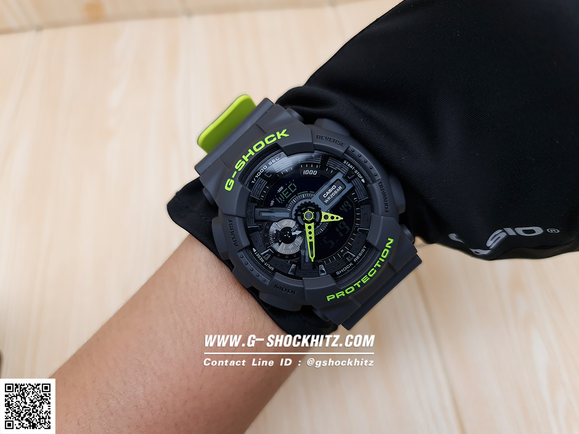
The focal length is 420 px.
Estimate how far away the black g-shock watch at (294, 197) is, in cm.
14.1
